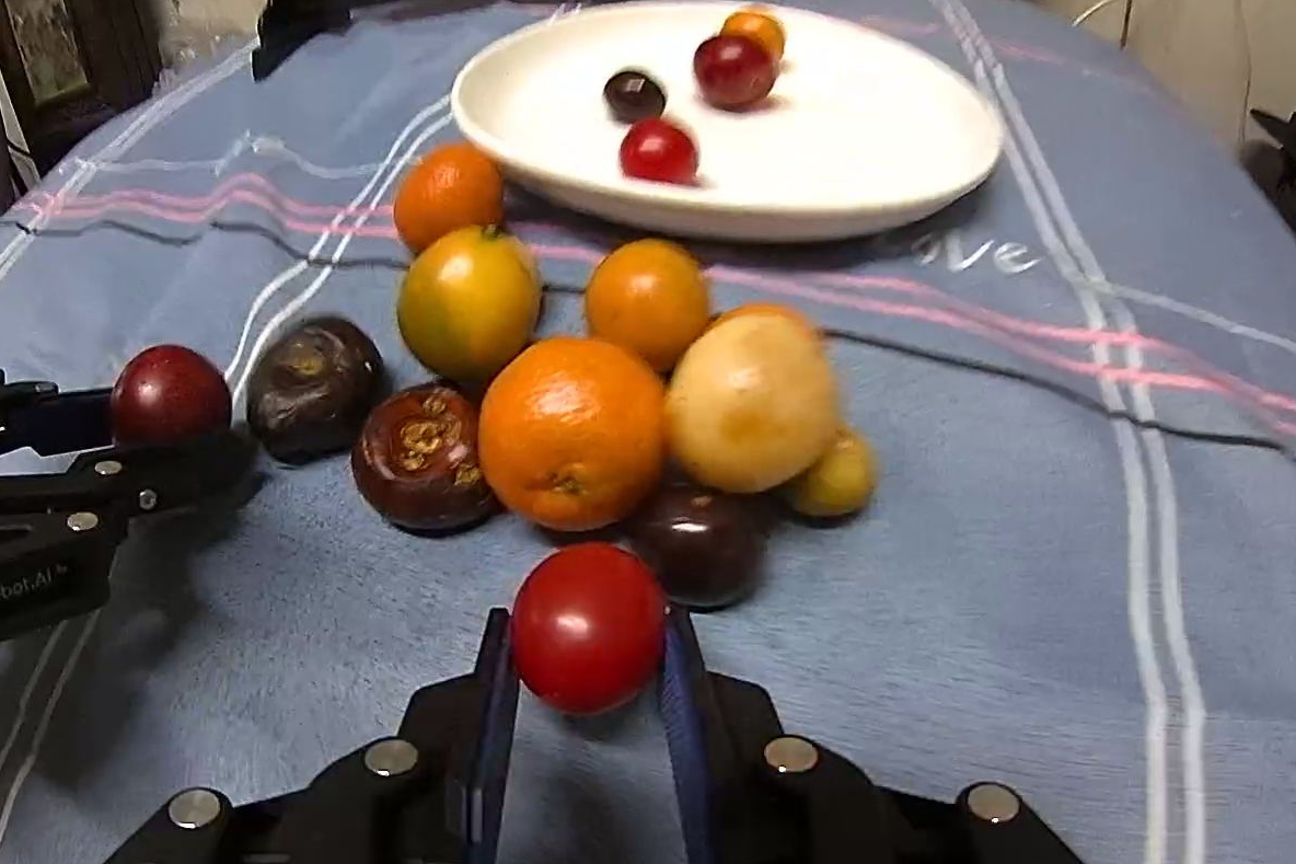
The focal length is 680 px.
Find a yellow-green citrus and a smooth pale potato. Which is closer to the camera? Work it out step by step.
Yellow-green citrus: at (469, 302), depth: about 16.4 cm
Smooth pale potato: at (751, 402), depth: about 13.0 cm
Compare the depths: 13.0 < 16.4
Answer: smooth pale potato
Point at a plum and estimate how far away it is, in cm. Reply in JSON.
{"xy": [171, 391], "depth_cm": 15.7}
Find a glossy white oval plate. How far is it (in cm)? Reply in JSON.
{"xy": [822, 182], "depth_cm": 25.4}
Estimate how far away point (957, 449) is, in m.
0.169
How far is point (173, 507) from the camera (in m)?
0.149
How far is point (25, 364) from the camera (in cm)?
24.2
